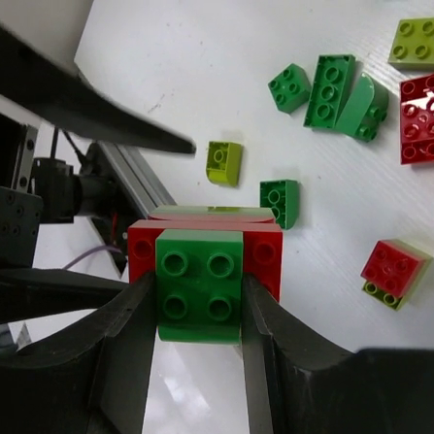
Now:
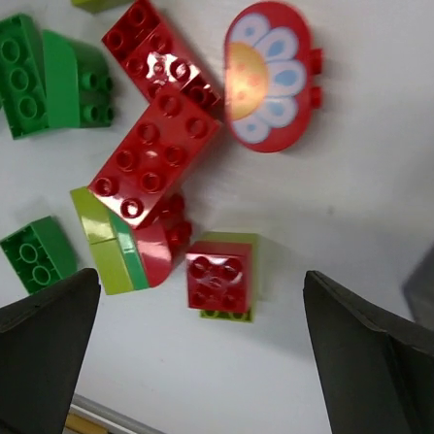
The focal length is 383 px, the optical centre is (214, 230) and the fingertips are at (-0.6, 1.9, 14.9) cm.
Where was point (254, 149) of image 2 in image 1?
out of view
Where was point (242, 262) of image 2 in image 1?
[413, 265]
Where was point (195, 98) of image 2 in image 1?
[431, 150]
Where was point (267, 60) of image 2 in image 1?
out of view
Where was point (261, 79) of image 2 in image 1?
out of view
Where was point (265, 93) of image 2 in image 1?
out of view
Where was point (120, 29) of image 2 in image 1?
[416, 84]
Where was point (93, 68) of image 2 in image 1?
[380, 105]
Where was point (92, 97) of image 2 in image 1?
[369, 122]
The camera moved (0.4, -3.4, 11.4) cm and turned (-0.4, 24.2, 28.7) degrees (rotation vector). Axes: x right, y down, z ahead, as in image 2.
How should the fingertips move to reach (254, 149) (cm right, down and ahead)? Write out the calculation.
Same point in image 1: out of view, so can't triangulate
Depth ≈ 17.5 cm
Right of the camera = (x - centre x) · depth / focal length = (254 - 214) · 17.5 / 383 = 1.8 cm
Down from the camera = (y - centre y) · depth / focal length = (149 - 230) · 17.5 / 383 = -3.7 cm
From the fingertips = (right, down, depth) - fingertips = (1.8, -3.7, 17.5) - (-0.6, 1.9, 14.9) = (2.4, -5.6, 2.6) cm
Between the fingers? no
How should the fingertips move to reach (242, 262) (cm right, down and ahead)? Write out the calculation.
Same point in image 1: (413, 265)
Lens distortion: small
Without the rotation = (413, 265) rotated by (0.4, -24.2, -28.7) degrees = (234, 207)
Parallax in y = 207 - 262 = -55 px
Pixels from centre = 207 - 230 = -23 px
Depth = (focal length · move down - pixels from centre · move ahead) / parallax = (383 · (-3.4) - (-23) · 11.4) / (-55) = (-1302.2 - (-262.2)) / (-55) = -1040 / (-55) = 18.9 cm
Right of the camera = (x - centre x) · depth / focal length = (242 - 214) · 18.9 / 383 = 1.4 cm
Down from the camera = (y - centre y) · depth / focal length = (262 - 230) · 18.9 / 383 = 1.6 cm
From the fingertips = (right, down, depth) - fingertips = (1.4, 1.6, 18.9) - (-0.6, 1.9, 14.9) = (2.0, -0.3, 4.0) cm
Between the fingers? no
